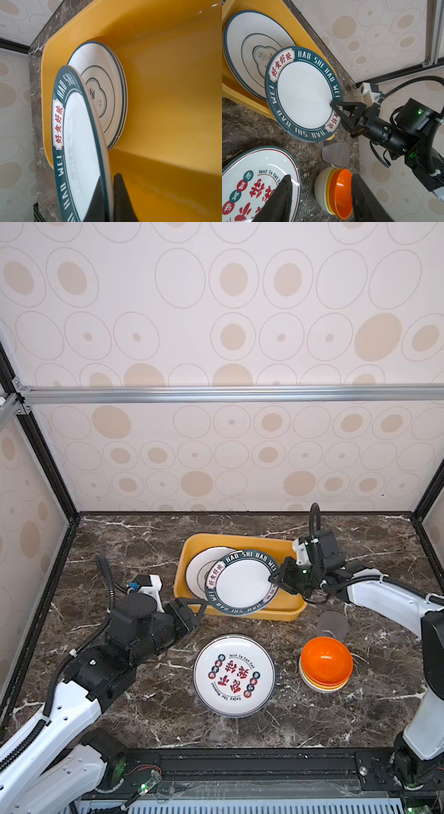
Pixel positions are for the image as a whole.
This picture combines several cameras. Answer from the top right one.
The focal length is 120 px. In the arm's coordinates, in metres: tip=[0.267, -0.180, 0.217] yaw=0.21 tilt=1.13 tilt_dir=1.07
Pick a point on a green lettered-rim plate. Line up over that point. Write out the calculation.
Green lettered-rim plate: at (304, 96)
Spot straight below the gripper: (223, 167)
Gap right in the image ≈ 0.106 m
Gap up in the image ≈ 0.131 m
Image right, in the arm's axes = (cos(yaw), sin(yaw)) = (cos(0.21), sin(0.21)) = (0.978, 0.208)
Image up, in the arm's axes = (-sin(yaw), cos(yaw)) = (-0.208, 0.978)
Move = gap right × image right + gap up × image up = 0.106 × (0.978, 0.208) + 0.131 × (-0.208, 0.978) = (0.076, 0.150) m
New position = tip + move = (0.267, -0.180) + (0.076, 0.150) = (0.343, -0.030) m
Length of the move = √(0.076² + 0.150²) = 0.168 m
Lined up already (within 0.02 m)? 0.168 ≥ 0.02, so no
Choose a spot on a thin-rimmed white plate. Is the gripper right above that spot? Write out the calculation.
Thin-rimmed white plate: at (249, 44)
Spot straight below the gripper: (223, 167)
Gap right in the image ≈ 0.006 m
Gap up in the image ≈ 0.228 m
Image right, in the arm's axes = (cos(yaw), sin(yaw)) = (cos(0.21), sin(0.21)) = (0.978, 0.208)
Image up, in the arm's axes = (-sin(yaw), cos(yaw)) = (-0.208, 0.978)
Move = gap right × image right + gap up × image up = 0.006 × (0.978, 0.208) + 0.228 × (-0.208, 0.978) = (-0.042, 0.224) m
New position = tip + move = (0.267, -0.180) + (-0.042, 0.224) = (0.225, 0.044) m
Length of the move = √((-0.042)² + 0.224²) = 0.228 m
Lined up (within 0.02 m)? 0.228 ≥ 0.02, so no
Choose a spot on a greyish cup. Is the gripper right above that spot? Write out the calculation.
Greyish cup: at (336, 153)
Spot straight below the gripper: (223, 167)
Gap right in the image ≈ 0.288 m
Gap up in the image ≈ 0.013 m
Image right, in the arm's axes = (cos(yaw), sin(yaw)) = (cos(0.21), sin(0.21)) = (0.978, 0.208)
Image up, in the arm's axes = (-sin(yaw), cos(yaw)) = (-0.208, 0.978)
Move = gap right × image right + gap up × image up = 0.288 × (0.978, 0.208) + 0.013 × (-0.208, 0.978) = (0.279, 0.073) m
New position = tip + move = (0.267, -0.180) + (0.279, 0.073) = (0.546, -0.107) m
Length of the move = √(0.279² + 0.073²) = 0.288 m
Lined up (within 0.02 m)? 0.288 ≥ 0.02, so no
